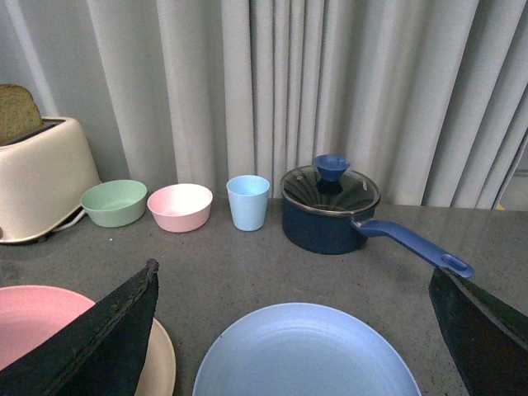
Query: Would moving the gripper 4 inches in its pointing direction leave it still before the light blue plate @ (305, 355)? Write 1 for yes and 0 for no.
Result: 1
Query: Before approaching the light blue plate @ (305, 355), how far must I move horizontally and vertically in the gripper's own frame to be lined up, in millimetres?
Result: 39 to the right, then 272 down
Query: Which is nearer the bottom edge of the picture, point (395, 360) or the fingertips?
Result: point (395, 360)
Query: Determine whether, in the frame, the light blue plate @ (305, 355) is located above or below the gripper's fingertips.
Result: below
